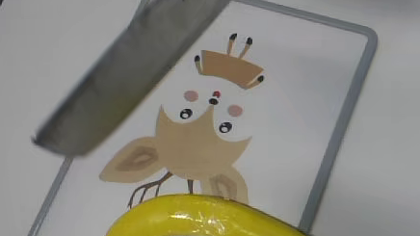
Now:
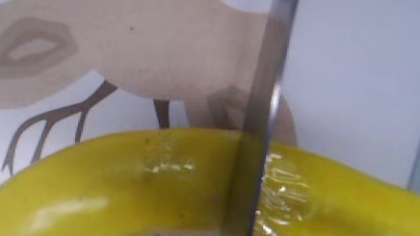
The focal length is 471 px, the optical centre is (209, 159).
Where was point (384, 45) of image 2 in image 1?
[292, 154]
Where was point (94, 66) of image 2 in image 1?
[164, 165]
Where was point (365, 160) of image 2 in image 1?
[282, 207]
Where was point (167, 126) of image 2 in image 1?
[191, 191]
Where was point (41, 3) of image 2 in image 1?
[147, 141]
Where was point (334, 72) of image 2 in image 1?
[268, 167]
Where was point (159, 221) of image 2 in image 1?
[175, 223]
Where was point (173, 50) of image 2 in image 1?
[196, 158]
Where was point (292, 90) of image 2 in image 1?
[247, 175]
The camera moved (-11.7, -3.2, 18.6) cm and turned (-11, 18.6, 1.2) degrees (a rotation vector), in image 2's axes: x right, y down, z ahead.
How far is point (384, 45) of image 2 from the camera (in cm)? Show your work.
Same point in image 1: (292, 154)
Lens distortion: small
Corrected for the turn = (292, 154) rotated by (11, -18.6, -1.2) degrees = (136, 61)
Parallax in x = 136 − 384 = -248 px
Pixels from centre = 136 − 209 = -73 px
Depth = (focal length × move right − pixels from centre × move ahead) ÷ parallax = (471 × (-11.7) − (-73) × 18.6) ÷ (-248) = (-5510.7 − (-1357.8)) ÷ (-248) = -4152.9 ÷ (-248) = 16.7 cm
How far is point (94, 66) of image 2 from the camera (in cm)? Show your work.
Same point in image 1: (164, 165)
Lens distortion: small
Corrected for the turn = (164, 165) rotated by (11, -18.6, -1.2) degrees = (-5, 72)
Parallax in x = -5 − 94 = -99 px
Pixels from centre = -5 − 209 = -214 px
Depth = (focal length × move right − pixels from centre × move ahead) ÷ parallax = (471 × (-11.7) − (-214) × 18.6) ÷ (-99) = (-5510.7 − (-3980.4)) ÷ (-99) = -1530.3 ÷ (-99) = 15.5 cm
